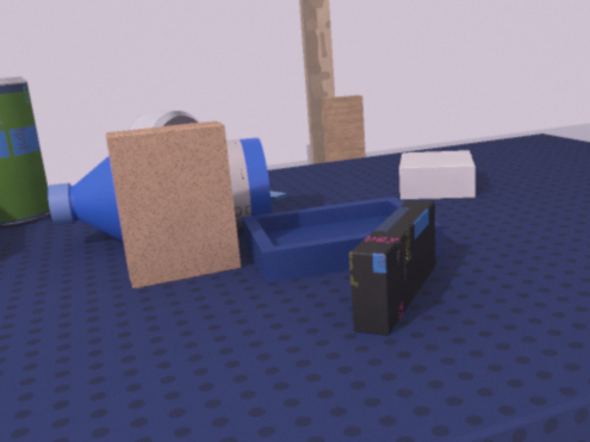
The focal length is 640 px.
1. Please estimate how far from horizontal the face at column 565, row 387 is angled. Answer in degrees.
Approximately 0°.
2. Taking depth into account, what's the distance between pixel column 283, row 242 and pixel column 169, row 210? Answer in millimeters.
Approximately 82 millimetres.
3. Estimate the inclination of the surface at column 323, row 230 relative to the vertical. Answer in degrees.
Approximately 89°.
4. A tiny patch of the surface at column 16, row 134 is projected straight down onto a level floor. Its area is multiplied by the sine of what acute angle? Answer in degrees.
Approximately 0°.
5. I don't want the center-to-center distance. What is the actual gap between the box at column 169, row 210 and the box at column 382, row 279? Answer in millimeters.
Approximately 103 millimetres.
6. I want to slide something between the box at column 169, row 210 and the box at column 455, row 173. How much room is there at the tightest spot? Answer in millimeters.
Approximately 182 millimetres.
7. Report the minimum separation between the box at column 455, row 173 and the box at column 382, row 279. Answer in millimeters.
Approximately 162 millimetres.
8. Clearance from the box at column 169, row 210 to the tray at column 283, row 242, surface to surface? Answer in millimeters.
Approximately 10 millimetres.
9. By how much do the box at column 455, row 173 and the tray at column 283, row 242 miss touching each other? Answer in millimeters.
Approximately 65 millimetres.
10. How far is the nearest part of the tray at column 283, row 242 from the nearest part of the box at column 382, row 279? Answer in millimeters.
Approximately 8 millimetres.
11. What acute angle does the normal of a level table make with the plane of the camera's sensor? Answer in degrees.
Approximately 16°.
